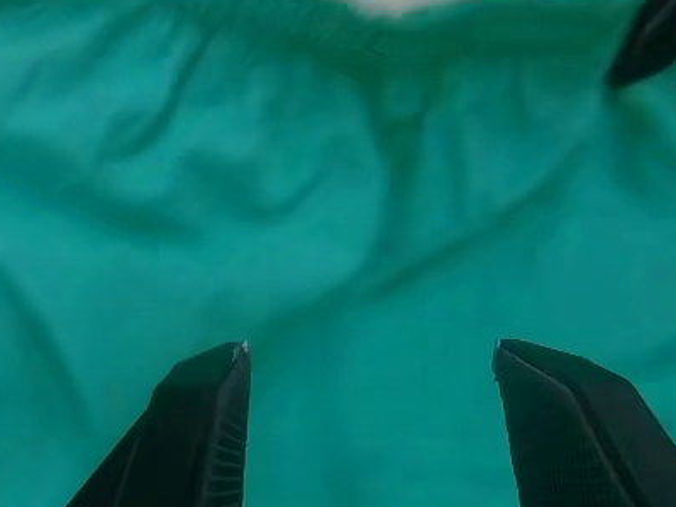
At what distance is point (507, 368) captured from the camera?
99mm

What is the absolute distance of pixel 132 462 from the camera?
69 mm

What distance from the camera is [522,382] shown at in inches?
3.60

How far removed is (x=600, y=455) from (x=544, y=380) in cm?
1.6

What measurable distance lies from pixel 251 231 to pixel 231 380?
0.456ft

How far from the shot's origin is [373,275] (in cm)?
21.8

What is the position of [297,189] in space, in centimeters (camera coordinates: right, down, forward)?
(-1.4, -2.2, 22.8)

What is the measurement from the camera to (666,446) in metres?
0.07

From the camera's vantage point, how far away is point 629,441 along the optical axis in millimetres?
69

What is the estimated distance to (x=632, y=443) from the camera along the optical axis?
0.07m

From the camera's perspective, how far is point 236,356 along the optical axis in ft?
0.30

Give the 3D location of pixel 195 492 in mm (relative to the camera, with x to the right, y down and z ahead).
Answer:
(-14, 24, 65)

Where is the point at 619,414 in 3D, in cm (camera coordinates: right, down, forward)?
(3.1, 1.8, 7.3)

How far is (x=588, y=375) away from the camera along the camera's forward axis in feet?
0.27
